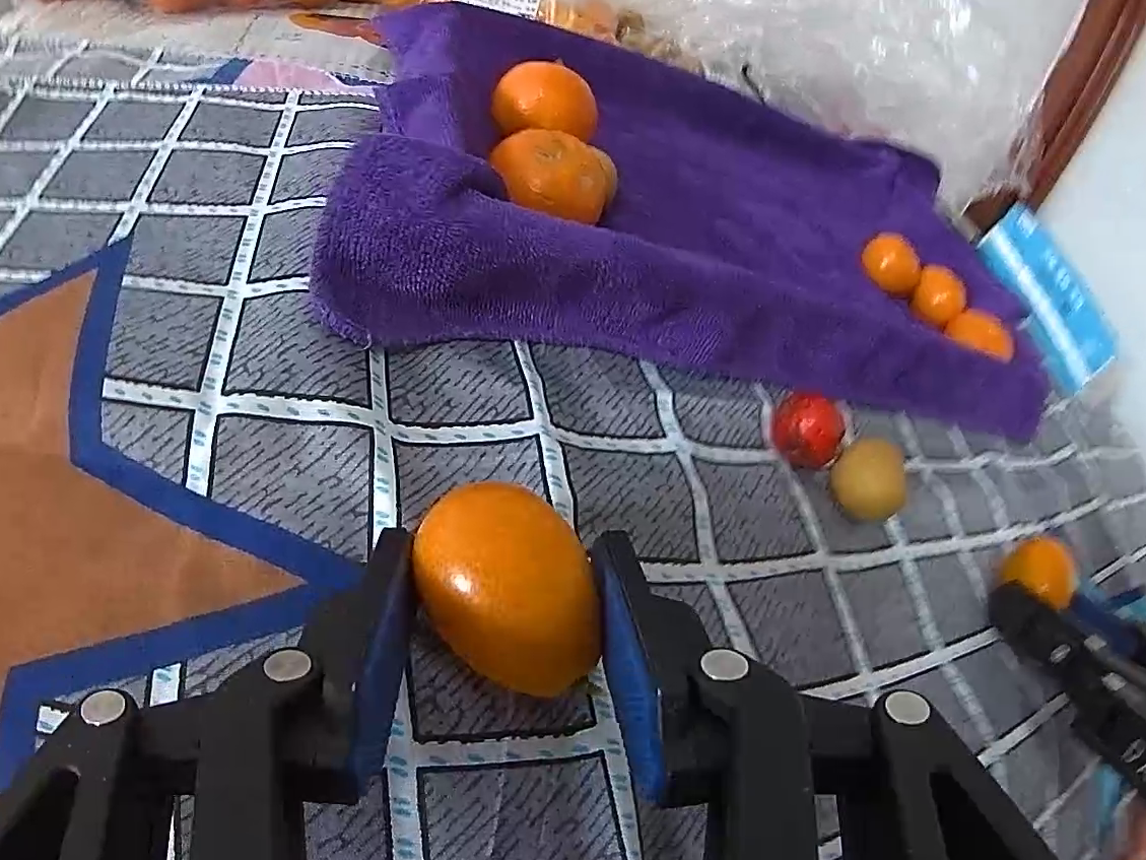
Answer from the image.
### The purple terry towel and the oval orange near [499, 570]: which of them is farther from the lens?
1) the purple terry towel
2) the oval orange
1

### Please work out how wide the oval orange near [499, 570] is.
1) 0.030 m
2) 0.007 m
3) 0.014 m
4) 0.061 m
1

### Could you estimate how far the dull yellow-green round fruit near [866, 478] is from the camera?
1) 0.165 m
2) 0.335 m
3) 0.677 m
1

### From this vantage point, how far off is the small red round fruit near [809, 427]?
1) 0.086 m
2) 0.173 m
3) 0.350 m
2

